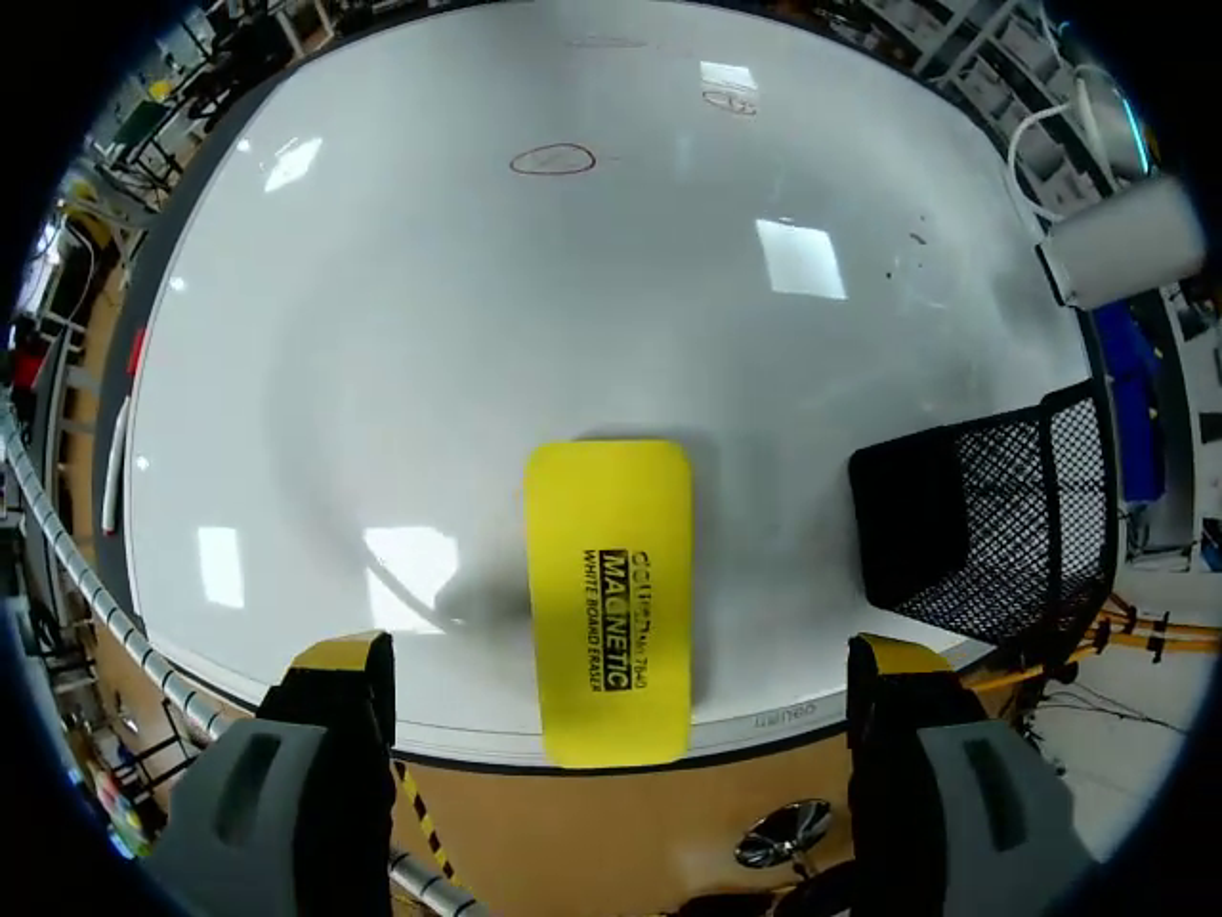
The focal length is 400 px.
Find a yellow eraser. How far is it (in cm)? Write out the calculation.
Position in the image: (608, 505)
Edges: (533, 605), (690, 602)
Span in pixels = sqrt((690 - 533)^2 + (605 - 602)^2) = 157 px
Actual span: about 4.7 cm
Depth = focal length * actual span / span in pixels = 400 * 4.7 / 157 = 12.0 cm
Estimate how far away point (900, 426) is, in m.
0.154
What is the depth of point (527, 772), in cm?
13.5
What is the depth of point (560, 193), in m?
0.152
